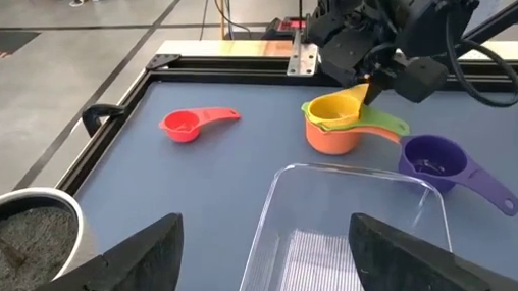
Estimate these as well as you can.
Along the approach axis, how far is the purple cup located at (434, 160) ahead of the jaws?
Answer:
0.305 meters from the fingertips.
Must the end effector translate rightward to align with the purple cup? Answer yes or no.
Answer:
Yes
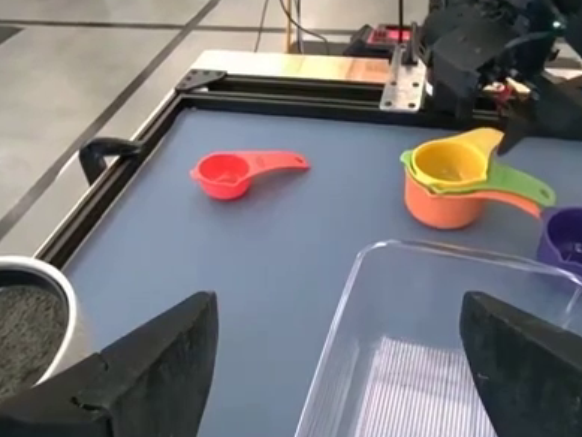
Along the approach axis, how far is the orange cup ahead of the jaws?
Answer:
0.347 meters from the fingertips.
Must the end effector translate rightward to align with the orange cup? Answer yes or no.
Answer:
Yes
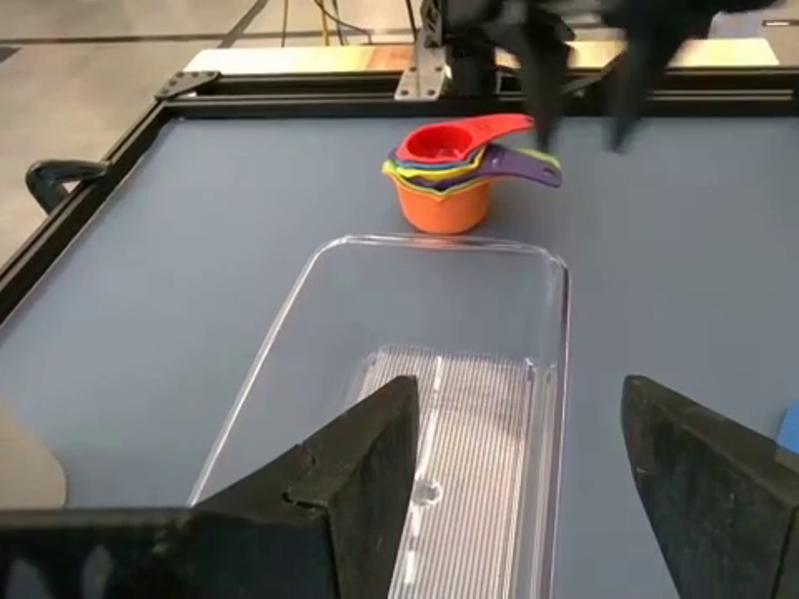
Along the approach axis, how far is the orange cup ahead of the jaws?
Answer:
0.343 meters from the fingertips.
Must the end effector translate rightward to align with the orange cup? Answer yes or no.
Answer:
No
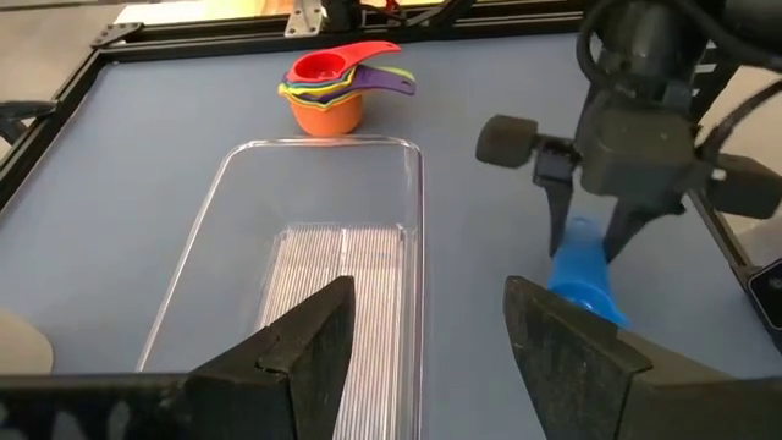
Along the approach axis, how far is the orange cup ahead of the jaws?
Answer:
0.341 meters from the fingertips.
Must the end effector translate rightward to align with the orange cup? Answer yes or no.
Answer:
No
